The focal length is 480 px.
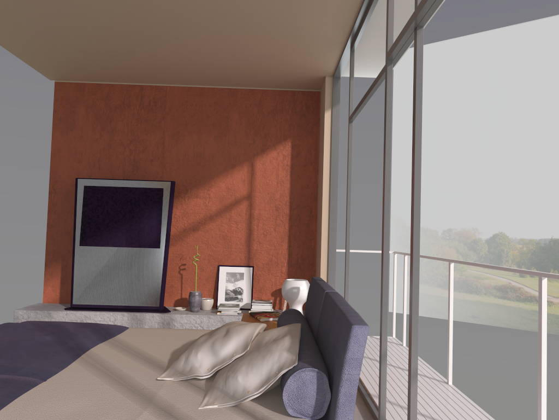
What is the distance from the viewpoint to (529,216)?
776 inches

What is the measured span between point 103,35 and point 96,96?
1.69 meters

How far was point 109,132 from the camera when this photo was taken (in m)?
6.32

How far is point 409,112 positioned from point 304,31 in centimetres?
1980

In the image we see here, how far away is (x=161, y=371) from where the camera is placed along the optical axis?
7.70ft

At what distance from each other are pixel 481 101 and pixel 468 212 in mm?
4873

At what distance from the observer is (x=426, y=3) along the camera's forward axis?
2.32 metres

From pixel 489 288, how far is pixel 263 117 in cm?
1741

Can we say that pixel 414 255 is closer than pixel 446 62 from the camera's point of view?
Yes

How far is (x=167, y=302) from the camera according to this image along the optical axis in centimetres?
623

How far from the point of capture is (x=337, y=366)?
5.89ft

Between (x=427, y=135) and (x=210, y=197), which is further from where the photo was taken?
(x=427, y=135)

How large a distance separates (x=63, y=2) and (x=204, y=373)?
11.5 feet

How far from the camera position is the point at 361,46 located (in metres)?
4.90

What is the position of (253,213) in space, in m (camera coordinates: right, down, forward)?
(-0.34, 0.05, 6.31)

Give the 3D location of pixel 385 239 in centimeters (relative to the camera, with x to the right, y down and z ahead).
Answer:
(66, 18, 302)

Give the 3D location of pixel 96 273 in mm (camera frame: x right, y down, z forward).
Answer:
(-2177, 752, 5772)

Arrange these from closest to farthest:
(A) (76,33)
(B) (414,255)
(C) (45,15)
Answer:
(B) (414,255) → (C) (45,15) → (A) (76,33)

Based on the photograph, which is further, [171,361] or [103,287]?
[103,287]

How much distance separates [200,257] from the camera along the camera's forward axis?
627cm

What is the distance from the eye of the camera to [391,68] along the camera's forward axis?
3.08 meters

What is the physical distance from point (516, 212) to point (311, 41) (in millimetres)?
18031

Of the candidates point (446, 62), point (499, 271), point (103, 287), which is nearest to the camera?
point (103, 287)
